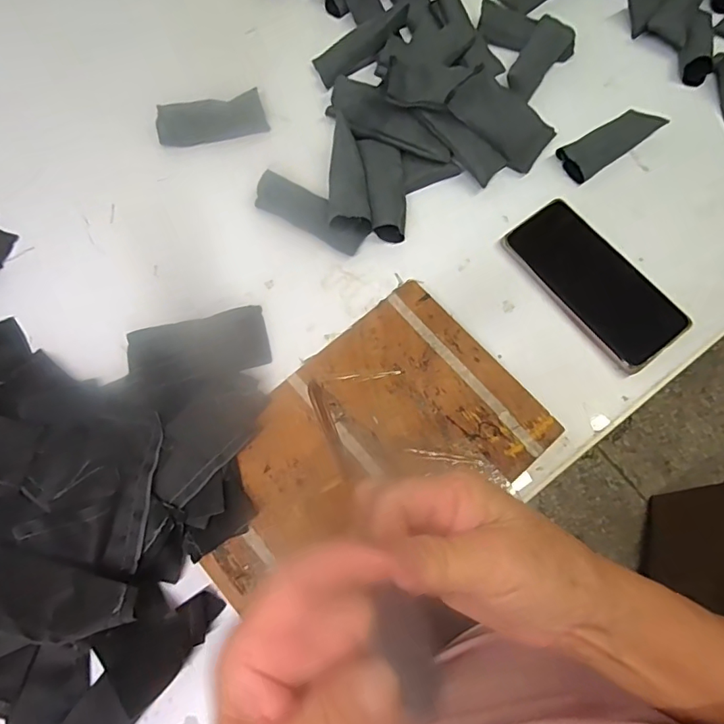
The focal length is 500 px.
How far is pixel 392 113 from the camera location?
45.7 cm

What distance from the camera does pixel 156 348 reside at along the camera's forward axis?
41.6cm

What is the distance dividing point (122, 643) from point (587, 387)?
39.5 centimetres

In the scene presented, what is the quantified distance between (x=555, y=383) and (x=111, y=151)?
473 millimetres

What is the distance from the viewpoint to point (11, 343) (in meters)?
0.421

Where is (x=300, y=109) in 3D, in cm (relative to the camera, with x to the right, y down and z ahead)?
(-6.2, -25.4, 50.9)

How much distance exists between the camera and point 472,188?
480 mm

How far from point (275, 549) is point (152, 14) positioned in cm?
57.3

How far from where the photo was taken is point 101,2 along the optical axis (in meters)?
0.559

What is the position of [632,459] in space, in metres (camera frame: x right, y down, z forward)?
(0.630, 0.226, 1.165)

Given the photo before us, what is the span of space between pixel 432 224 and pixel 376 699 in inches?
15.47

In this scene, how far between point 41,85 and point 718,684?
2.386 feet

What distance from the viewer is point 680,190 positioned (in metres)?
0.490

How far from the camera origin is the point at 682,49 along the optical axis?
20.72 inches

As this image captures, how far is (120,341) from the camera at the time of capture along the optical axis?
425 millimetres

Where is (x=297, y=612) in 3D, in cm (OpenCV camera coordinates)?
(-2.4, 9.4, 18.6)

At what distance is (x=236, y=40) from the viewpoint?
1.787 ft

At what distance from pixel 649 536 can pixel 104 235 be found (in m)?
1.186

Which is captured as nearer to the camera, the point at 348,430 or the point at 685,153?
the point at 348,430

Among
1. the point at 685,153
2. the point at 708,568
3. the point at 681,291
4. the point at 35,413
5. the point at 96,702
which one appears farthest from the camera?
the point at 708,568

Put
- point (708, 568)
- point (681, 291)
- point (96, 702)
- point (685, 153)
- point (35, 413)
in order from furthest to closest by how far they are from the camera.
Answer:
point (708, 568), point (685, 153), point (681, 291), point (35, 413), point (96, 702)

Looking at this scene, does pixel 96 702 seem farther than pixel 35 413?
No
